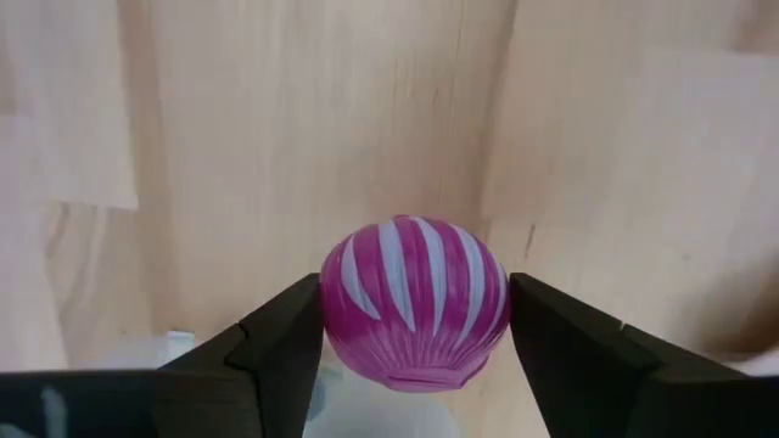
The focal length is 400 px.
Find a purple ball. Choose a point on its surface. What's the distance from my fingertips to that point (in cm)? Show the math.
Where the fingertips would meet: at (424, 290), depth ≈ 10.9 cm
Purple ball: at (415, 298), depth ≈ 8.7 cm
Ahead = object depth − fingertip depth = 8.7 − 10.9 = -2.2 cm
Right of the fingertips ≈ -0.4 cm
Down from the fingertips ≈ -0.2 cm
Straight-line distance = √(ahead² + right² + down²) = √((-2.2)² + (-0.4)² + (-0.2)²) = 2.2 cm
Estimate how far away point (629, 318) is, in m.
0.159
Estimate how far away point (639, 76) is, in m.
0.131
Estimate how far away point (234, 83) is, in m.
0.143
